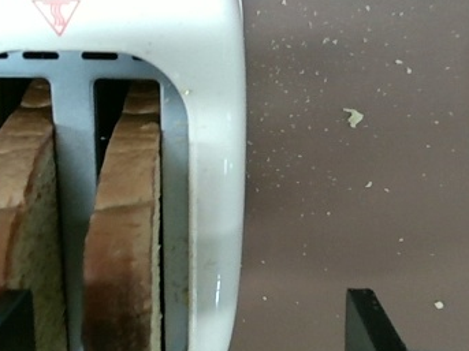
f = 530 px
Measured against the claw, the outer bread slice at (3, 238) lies left.
